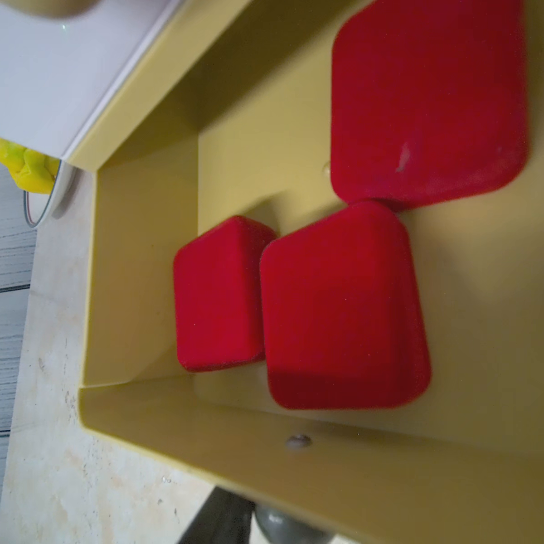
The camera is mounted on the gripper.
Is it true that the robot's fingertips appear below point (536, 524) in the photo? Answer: no
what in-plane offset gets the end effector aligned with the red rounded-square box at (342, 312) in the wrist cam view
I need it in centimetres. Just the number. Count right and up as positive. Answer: (+0.9, +4.1)
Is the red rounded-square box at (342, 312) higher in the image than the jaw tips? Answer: yes
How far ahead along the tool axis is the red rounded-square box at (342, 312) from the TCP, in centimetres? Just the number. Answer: 1.5
